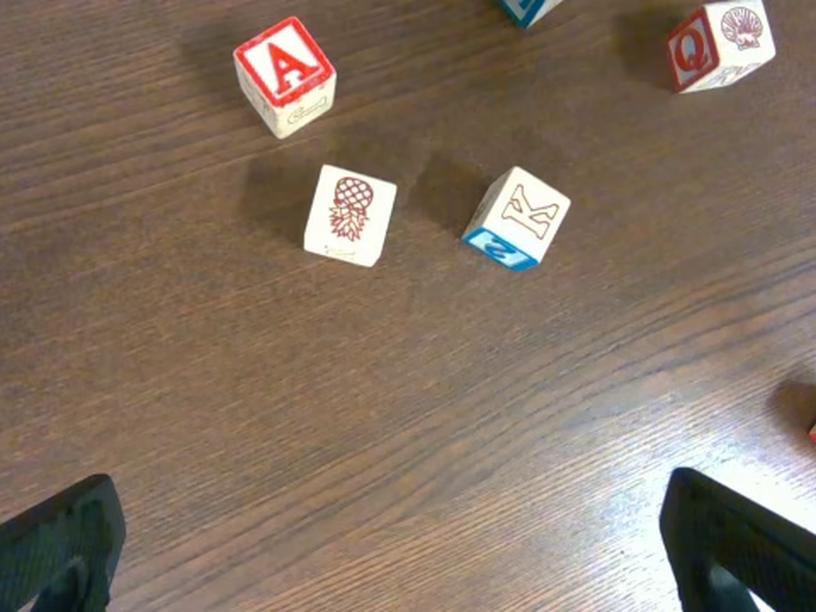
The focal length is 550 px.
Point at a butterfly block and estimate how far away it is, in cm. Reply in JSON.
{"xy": [286, 73], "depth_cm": 21.9}
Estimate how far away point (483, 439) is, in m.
0.249
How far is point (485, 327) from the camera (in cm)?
25.4
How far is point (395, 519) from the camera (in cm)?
23.9
